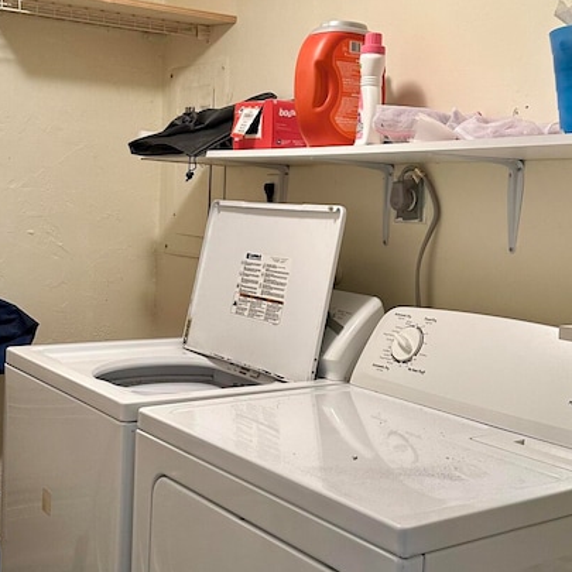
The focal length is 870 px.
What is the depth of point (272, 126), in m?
2.240
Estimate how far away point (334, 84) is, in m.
2.078
